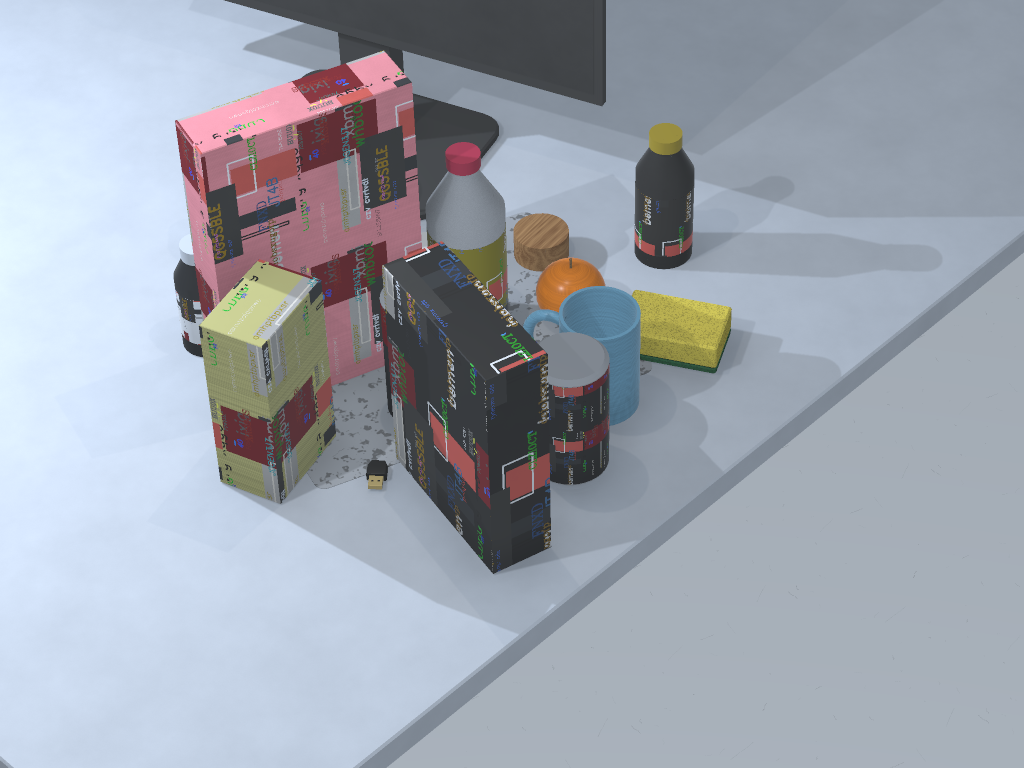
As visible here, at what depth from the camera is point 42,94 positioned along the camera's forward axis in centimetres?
263.1

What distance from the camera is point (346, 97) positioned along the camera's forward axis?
2.123 metres

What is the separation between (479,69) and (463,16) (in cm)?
5.7

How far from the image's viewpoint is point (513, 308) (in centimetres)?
237.8

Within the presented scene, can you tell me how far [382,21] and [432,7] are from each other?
63 mm

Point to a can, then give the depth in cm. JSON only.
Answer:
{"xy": [577, 407], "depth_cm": 214.6}

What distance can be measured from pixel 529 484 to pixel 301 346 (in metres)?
0.222

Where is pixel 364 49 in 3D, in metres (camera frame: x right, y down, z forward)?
(-0.140, -0.317, 2.483)

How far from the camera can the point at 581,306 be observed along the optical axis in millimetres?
2251

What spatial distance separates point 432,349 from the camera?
6.773 ft

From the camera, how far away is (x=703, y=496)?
221.2cm

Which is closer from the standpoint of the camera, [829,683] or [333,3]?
[333,3]

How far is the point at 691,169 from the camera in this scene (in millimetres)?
2360

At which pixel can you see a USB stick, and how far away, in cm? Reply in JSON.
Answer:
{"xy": [376, 473], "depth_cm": 221.5}

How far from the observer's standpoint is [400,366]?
2.144 metres

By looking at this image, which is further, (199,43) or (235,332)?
(199,43)

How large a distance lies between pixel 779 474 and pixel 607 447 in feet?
3.024

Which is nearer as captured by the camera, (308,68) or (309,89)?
(309,89)

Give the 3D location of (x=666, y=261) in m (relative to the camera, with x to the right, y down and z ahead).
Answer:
(0.142, -0.112, 2.407)
